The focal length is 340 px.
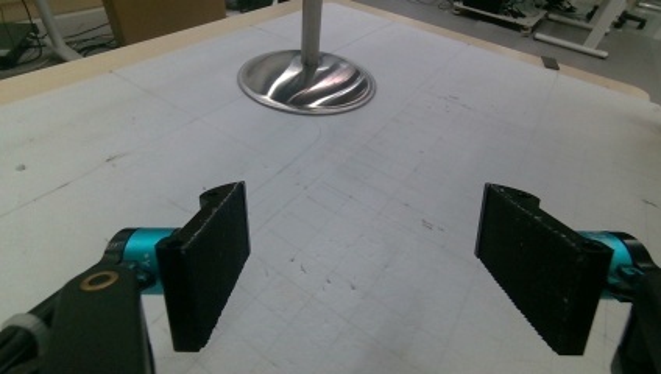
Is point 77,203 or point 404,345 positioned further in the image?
point 77,203

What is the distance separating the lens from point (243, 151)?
0.271m

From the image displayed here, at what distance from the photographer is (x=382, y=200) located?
9.76 inches

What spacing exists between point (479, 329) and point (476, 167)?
5.82 inches

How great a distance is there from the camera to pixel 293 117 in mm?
315

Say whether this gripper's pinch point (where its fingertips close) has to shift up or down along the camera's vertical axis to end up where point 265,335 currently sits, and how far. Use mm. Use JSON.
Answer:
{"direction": "down", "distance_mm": 67}

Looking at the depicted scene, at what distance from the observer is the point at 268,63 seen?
1.242ft

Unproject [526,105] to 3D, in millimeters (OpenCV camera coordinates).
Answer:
(223, -94, 384)

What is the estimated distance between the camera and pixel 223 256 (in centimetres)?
8.6

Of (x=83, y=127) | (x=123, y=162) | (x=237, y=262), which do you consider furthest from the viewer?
(x=83, y=127)

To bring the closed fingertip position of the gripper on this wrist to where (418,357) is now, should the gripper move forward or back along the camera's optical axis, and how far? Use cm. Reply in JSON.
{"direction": "forward", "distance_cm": 5.5}

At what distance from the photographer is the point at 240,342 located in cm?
16.5

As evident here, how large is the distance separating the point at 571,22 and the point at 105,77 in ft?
12.674

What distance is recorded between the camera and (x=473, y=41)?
0.537m

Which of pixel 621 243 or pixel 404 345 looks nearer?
pixel 621 243

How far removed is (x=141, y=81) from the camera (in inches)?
13.16

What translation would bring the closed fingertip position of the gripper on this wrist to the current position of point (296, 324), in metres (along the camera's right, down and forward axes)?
(-0.027, 0.064, 0.061)

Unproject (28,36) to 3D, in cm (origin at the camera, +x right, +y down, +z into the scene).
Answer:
(-141.6, -70.7, 158.0)

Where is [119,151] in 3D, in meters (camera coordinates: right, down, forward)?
(-0.161, -0.027, 0.256)

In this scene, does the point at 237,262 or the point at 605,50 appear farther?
the point at 605,50

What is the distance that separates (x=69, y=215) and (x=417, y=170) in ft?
0.802

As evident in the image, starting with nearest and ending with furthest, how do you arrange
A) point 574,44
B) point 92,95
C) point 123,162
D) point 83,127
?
point 123,162 → point 83,127 → point 92,95 → point 574,44

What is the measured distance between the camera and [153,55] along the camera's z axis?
15.05 inches

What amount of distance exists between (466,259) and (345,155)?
0.124m

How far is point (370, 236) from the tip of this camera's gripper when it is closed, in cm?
11.2

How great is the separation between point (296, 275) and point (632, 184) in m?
0.306

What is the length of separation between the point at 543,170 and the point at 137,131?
348 mm
